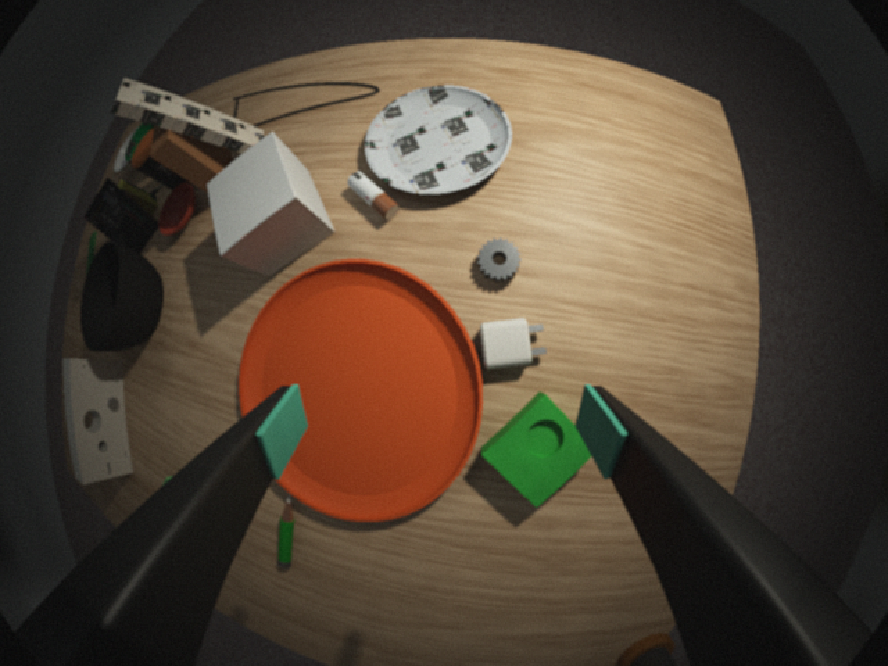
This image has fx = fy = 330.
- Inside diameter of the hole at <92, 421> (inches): 1.6 in
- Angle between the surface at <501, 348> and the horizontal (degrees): 0 degrees
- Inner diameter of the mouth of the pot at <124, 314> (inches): 6.3 in
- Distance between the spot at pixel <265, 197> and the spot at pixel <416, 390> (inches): 9.5 in
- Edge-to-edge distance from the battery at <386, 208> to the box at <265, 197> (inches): 1.5 in
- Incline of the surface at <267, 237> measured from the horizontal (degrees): 90 degrees
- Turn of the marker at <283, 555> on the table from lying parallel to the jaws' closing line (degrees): 77 degrees
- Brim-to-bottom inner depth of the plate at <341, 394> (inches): 0.6 in
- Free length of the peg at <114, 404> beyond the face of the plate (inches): 0.3 in
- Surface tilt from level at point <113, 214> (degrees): 61 degrees
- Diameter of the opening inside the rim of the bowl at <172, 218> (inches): 3.3 in
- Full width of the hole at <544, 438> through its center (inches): 1.4 in
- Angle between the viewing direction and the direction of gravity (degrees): 8 degrees
